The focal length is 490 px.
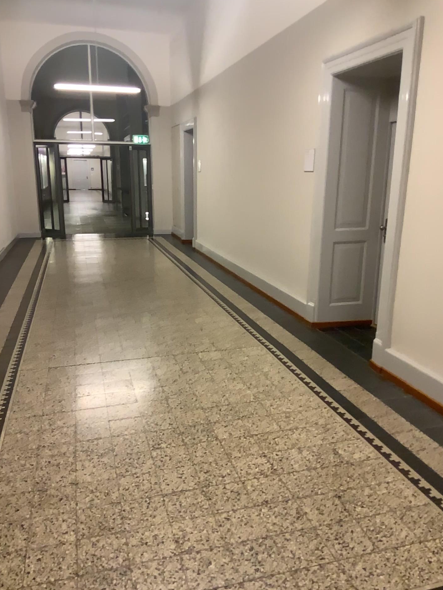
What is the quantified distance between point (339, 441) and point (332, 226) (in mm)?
2423

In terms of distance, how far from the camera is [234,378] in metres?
3.73

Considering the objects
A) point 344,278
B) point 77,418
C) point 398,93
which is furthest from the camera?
point 344,278

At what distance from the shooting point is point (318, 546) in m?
2.07

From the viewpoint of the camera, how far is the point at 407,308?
3.58 meters

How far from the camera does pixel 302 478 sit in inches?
99.0

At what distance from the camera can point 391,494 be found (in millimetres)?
2397

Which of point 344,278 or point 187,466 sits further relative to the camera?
point 344,278

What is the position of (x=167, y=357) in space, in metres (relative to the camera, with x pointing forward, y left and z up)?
(4.11, 0.45, -0.52)

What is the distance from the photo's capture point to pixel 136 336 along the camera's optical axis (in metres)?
4.59

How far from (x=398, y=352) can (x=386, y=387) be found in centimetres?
29

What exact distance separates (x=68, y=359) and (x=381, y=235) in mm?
3185

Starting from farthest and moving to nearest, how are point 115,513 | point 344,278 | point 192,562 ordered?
1. point 344,278
2. point 115,513
3. point 192,562

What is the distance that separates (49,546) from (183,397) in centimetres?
146

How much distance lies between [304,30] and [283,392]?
358 cm

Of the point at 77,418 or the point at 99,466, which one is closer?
the point at 99,466

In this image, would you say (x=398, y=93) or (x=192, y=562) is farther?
(x=398, y=93)

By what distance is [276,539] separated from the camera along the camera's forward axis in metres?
2.10

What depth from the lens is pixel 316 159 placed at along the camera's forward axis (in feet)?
15.2

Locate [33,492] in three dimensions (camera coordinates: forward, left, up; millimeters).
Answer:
(2388, 903, -952)

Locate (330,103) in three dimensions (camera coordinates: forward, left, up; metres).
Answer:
(4.42, -0.98, 1.73)

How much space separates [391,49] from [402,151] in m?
0.77

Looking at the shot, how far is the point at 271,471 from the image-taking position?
2.57 metres
